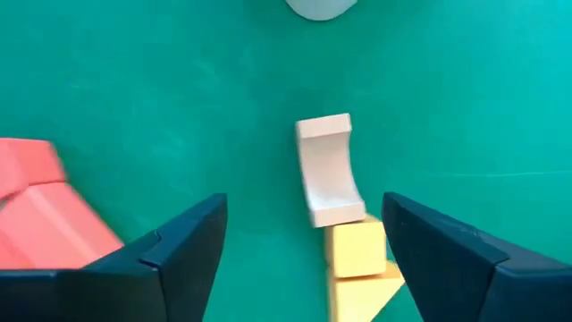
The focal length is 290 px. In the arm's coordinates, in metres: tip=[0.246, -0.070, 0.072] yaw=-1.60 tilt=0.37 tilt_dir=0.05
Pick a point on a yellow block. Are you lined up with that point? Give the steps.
Yellow block: pixel (355, 249)
Where the gripper would land: (305, 188)
Gap right in the picture ~ 0.028 m
Gap up in the picture ~ -0.032 m
Picture right, in the arm's axes = (cos(yaw), sin(yaw)) = (cos(-1.60), sin(-1.60)) = (-0.029, -1.000)
Picture up, in the arm's axes = (-sin(yaw), cos(yaw)) = (1.000, -0.029)
Move = gap right * picture right + gap up * picture up = 0.028 * (-0.029, -1.000) + (-0.032) * (1.000, -0.029) = (-0.033, -0.027) m
Goal = tip + move = (0.246, -0.070) + (-0.033, -0.027) = (0.213, -0.097) m
Distance to move = sqrt((-0.033)**2 + (-0.027)**2) = 0.043 m
Lined up (within 0.02 m)? 0.043 >= 0.02, so no
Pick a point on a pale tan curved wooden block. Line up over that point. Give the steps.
Pale tan curved wooden block: pixel (328, 170)
Where the gripper would land: (305, 188)
Gap right in the picture ~ 0.015 m
Gap up in the picture ~ 0.011 m
Picture right, in the arm's axes = (cos(yaw), sin(yaw)) = (cos(-1.60), sin(-1.60)) = (-0.029, -1.000)
Picture up, in the arm's axes = (-sin(yaw), cos(yaw)) = (1.000, -0.029)
Move = gap right * picture right + gap up * picture up = 0.015 * (-0.029, -1.000) + 0.011 * (1.000, -0.029) = (0.011, -0.015) m
Goal = tip + move = (0.246, -0.070) + (0.011, -0.015) = (0.257, -0.085) m
Distance to move = sqrt(0.011**2 + (-0.015)**2) = 0.019 m
Lined up before the move (within 0.02 m)? 0.019 < 0.02, so yes
